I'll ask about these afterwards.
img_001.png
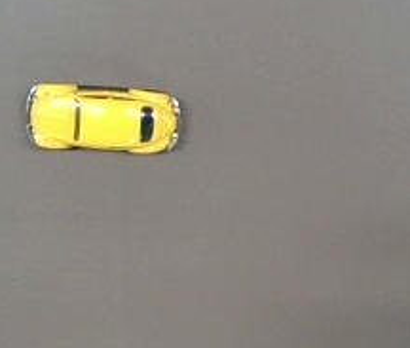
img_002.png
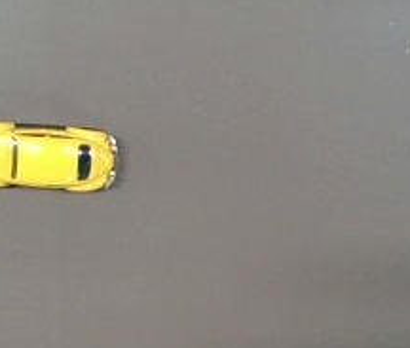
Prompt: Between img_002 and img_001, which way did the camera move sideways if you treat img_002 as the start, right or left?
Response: Left

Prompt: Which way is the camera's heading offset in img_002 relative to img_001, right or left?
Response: Right

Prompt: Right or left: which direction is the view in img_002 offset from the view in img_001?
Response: Right

